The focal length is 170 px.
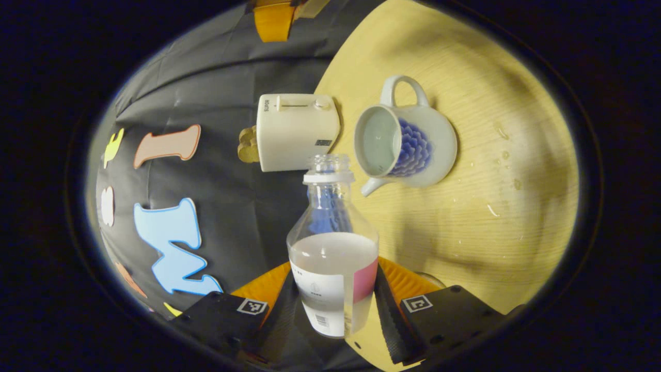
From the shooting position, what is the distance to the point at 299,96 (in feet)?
0.89

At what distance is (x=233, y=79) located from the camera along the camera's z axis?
0.40m

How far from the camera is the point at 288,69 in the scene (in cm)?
47.3

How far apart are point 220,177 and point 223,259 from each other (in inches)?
10.53

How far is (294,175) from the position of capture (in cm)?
46.1

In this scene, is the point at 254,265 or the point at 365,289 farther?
the point at 254,265

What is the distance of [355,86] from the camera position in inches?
11.06

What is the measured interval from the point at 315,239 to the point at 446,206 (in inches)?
5.97

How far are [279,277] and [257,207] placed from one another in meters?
0.35

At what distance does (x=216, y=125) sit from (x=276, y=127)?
30.9 cm

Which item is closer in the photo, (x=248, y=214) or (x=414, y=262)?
(x=414, y=262)

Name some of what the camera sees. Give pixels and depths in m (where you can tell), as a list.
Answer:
- clear plastic water bottle (333, 248)
- pale wooden table (516, 206)
- white ceramic teapot (405, 142)
- white toaster (297, 132): 0.274 m

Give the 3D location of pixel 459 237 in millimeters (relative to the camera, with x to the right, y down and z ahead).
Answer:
(140, 58, 133)

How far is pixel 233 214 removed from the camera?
0.39 metres

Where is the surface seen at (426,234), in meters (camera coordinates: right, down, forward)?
(0.121, 0.063, 0.177)

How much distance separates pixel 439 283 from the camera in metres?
0.14

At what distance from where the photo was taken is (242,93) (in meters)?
0.42

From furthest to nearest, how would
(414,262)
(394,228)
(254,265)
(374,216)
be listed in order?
(254,265) > (374,216) > (394,228) > (414,262)
